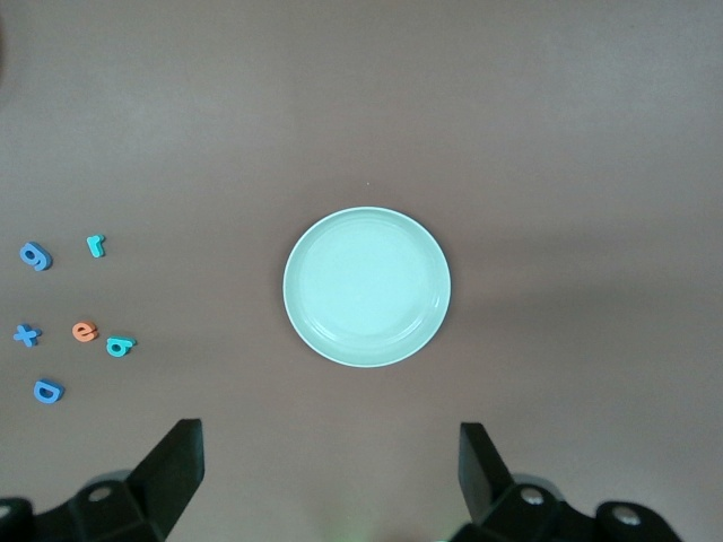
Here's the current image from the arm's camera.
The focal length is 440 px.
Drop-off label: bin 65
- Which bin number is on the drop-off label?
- Bin 65
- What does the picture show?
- A top-down view of a pale turquoise plate on a plain grey-brown surface, with several small colourful letter-shaped pieces to its left and two dark gripper fingers at the bottom edge.
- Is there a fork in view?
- No, there isn't.
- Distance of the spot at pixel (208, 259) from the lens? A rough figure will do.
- 0.53 m
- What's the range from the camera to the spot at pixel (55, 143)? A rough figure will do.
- 0.50 m
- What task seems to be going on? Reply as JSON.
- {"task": "possibly picking up the letter pieces and placing them on the plate"}
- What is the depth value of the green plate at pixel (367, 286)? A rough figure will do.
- 0.54 m
